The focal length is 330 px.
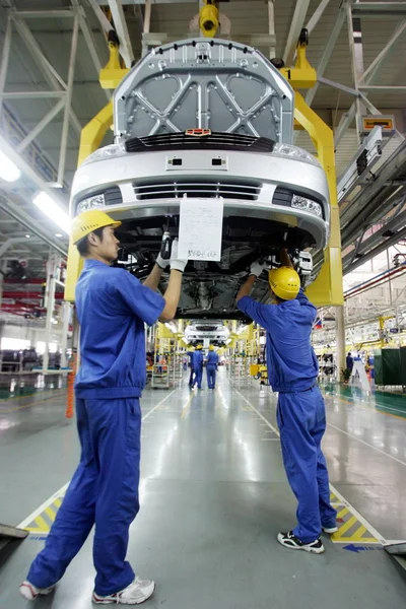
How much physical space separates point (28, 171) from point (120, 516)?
12.8 ft

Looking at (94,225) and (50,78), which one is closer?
(94,225)

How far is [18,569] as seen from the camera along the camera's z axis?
173 cm

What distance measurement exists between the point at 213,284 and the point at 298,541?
2.23 meters

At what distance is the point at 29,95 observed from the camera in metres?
4.39

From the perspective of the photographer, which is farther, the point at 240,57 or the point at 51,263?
the point at 51,263

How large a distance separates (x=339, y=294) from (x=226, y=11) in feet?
15.9

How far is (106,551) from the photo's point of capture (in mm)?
1389

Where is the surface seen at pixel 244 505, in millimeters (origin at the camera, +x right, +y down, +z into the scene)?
(308, 1507, 2500)

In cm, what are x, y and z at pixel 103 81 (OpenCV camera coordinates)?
(-94, -210, 315)

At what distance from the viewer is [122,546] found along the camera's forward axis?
1421 mm

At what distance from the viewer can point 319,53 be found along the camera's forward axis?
547cm

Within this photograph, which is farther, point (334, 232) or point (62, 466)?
point (62, 466)

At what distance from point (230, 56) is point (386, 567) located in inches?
128

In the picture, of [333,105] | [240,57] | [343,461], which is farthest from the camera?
[333,105]

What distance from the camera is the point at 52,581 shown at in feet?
4.79

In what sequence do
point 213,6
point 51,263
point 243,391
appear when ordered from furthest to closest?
point 243,391 → point 51,263 → point 213,6

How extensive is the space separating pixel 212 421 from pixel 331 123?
6228mm

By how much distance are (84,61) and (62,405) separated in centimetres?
692

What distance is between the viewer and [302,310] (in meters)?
2.23

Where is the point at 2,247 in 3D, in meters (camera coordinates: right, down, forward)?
(-6.47, -1.85, 10.78)

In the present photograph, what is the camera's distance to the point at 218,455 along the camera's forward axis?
3822 mm

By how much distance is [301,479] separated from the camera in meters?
1.96
